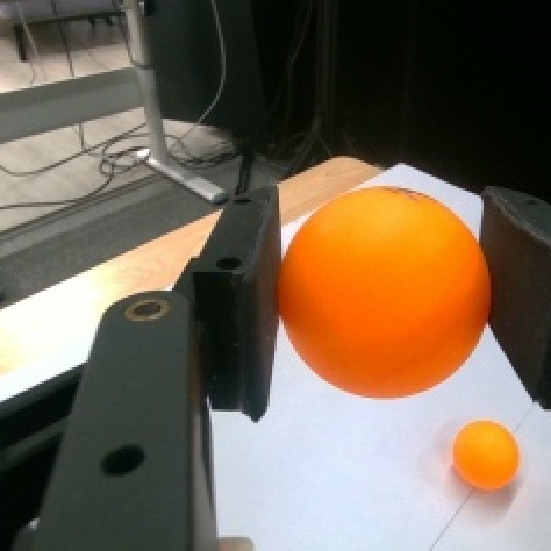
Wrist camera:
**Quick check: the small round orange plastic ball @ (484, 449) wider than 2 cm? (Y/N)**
Y

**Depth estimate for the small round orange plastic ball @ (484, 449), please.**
29.7 cm

